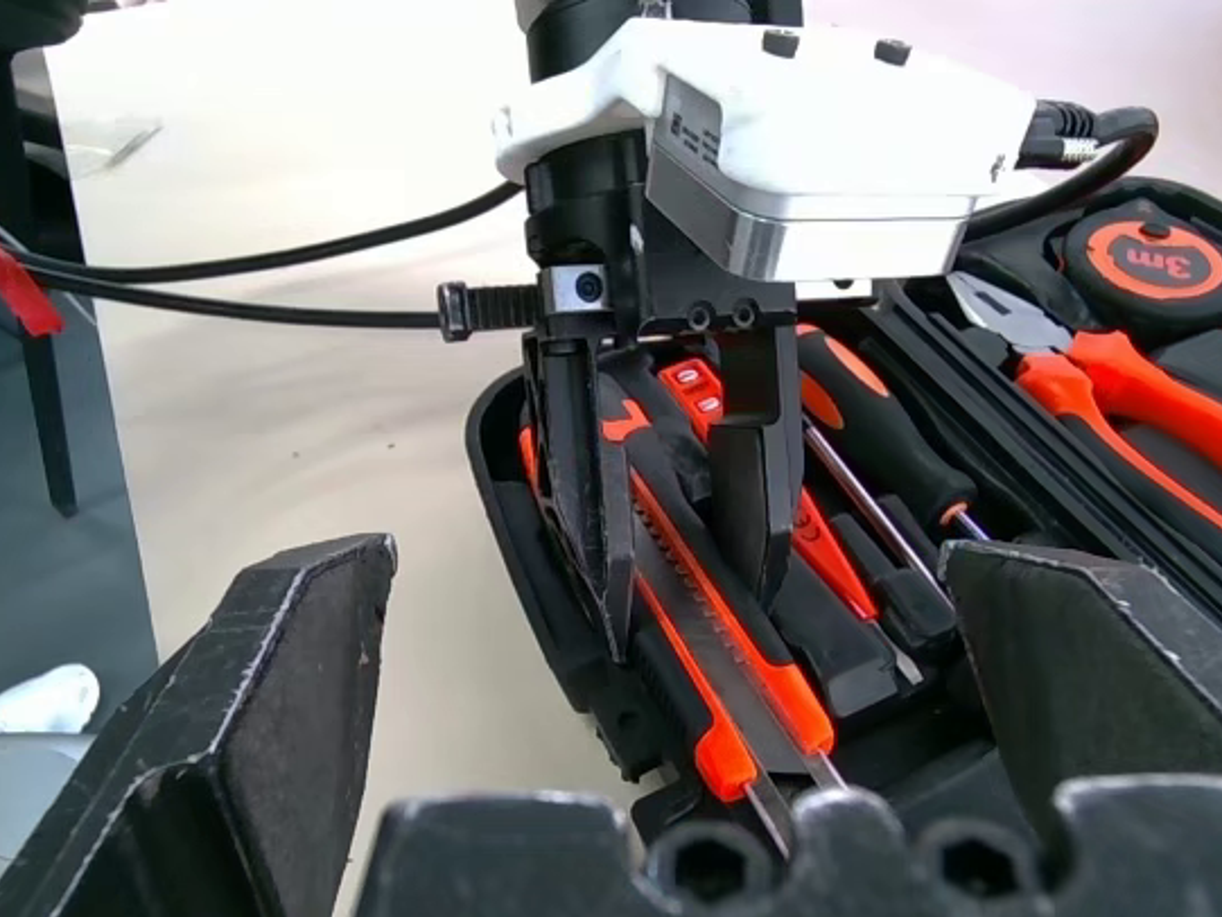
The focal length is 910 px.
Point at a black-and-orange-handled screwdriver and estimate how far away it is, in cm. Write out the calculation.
Position in the image: (859, 416)
Opposite edges: (852, 467), (909, 417)
Apparent size = √((909 - 852)² + (467 - 417)²) = 76 px
Actual size ≈ 2.2 cm
Depth = focal length × actual size / apparent size = 910 × 2.2 / 76 = 26.3 cm
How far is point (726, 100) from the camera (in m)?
0.11
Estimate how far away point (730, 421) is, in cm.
21.9
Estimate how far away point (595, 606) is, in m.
0.21
